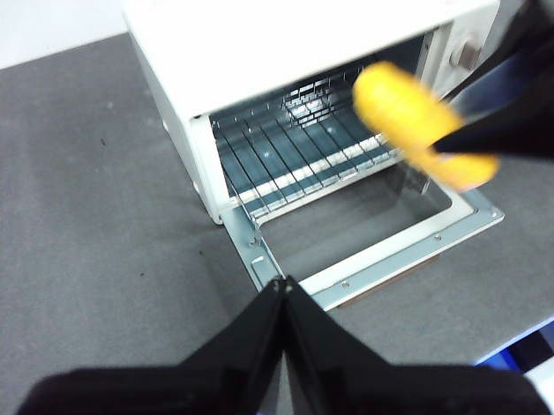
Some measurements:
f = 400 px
How far from the spot at (293, 14) is the spot at (389, 78)?
(1) 215 mm
(2) 332 mm
=> (1) 215 mm
Which sits in front relative to the camera, the spot at (293, 14) or the spot at (389, 78)?
(1) the spot at (389, 78)
(2) the spot at (293, 14)
=> (1) the spot at (389, 78)
What is the distance between the camera and the spot at (83, 192)?
(1) 558 mm
(2) 327 mm
=> (1) 558 mm
What's the spatial distance between the spot at (469, 266) and the spot at (519, 53)?
(1) 1576 mm
(2) 297 mm
(3) 518 mm
(4) 903 mm
=> (2) 297 mm
Give an estimate of the distance between the spot at (83, 192) and the spot at (312, 17).
(1) 797 mm
(2) 379 mm
=> (2) 379 mm
closer to camera: the spot at (469, 266) or the spot at (519, 53)?
(1) the spot at (519, 53)
(2) the spot at (469, 266)
=> (1) the spot at (519, 53)
I'd like the distance from the camera to the spot at (312, 17).
(1) 206 mm
(2) 409 mm
=> (2) 409 mm
What's the camera depth reading for the spot at (324, 240)?
(1) 970 mm
(2) 497 mm
(3) 1895 mm
=> (2) 497 mm
